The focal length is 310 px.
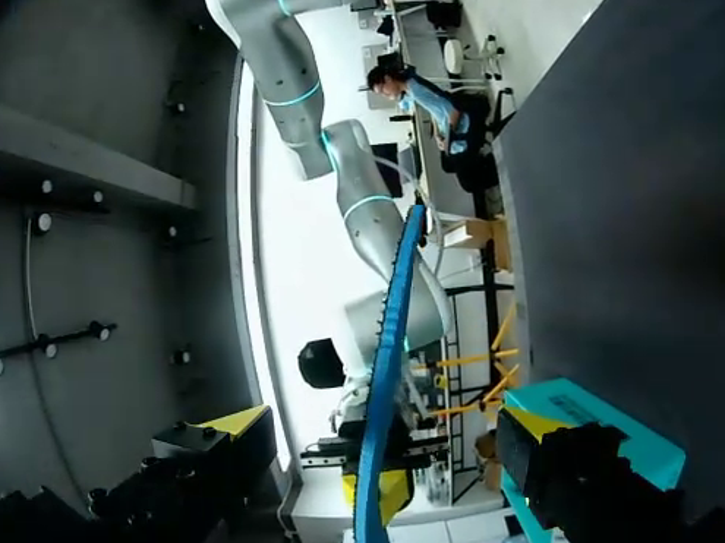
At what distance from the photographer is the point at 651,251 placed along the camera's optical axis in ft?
0.972

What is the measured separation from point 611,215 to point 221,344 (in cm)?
333.8

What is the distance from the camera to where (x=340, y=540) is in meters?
2.550

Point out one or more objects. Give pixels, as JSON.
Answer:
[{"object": "insole", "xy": [385, 376]}, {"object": "shoebox", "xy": [649, 458]}]

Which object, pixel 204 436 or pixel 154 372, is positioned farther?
pixel 154 372

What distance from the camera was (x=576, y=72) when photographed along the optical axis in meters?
0.373

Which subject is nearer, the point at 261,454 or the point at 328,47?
the point at 261,454

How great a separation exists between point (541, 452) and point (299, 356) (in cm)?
227.4

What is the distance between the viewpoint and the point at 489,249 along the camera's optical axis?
9.163 feet

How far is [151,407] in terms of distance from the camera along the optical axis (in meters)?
2.096

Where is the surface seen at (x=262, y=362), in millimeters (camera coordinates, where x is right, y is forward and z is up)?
(-1040, 2982, -917)

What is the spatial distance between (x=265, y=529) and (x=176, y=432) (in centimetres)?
419.8

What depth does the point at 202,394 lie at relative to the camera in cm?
291.5

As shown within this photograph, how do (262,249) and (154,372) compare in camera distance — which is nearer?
(154,372)

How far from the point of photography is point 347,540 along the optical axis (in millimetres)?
2279

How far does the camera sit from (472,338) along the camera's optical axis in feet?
10.309

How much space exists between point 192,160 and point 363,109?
6.651 feet

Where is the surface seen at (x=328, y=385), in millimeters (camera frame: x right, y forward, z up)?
(-252, 2117, -818)
